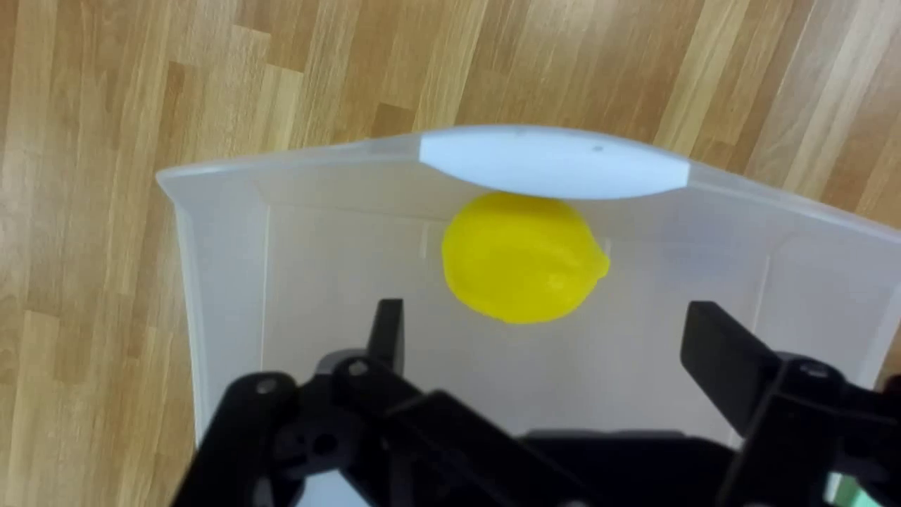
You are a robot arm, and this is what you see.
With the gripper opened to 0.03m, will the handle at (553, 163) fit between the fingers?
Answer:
Yep.
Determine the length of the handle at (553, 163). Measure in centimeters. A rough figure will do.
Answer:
8
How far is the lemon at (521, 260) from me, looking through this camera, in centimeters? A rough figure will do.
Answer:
20
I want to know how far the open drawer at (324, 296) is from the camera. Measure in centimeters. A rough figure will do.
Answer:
24
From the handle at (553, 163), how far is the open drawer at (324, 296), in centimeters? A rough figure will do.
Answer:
13
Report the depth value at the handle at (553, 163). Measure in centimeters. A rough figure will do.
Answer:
15
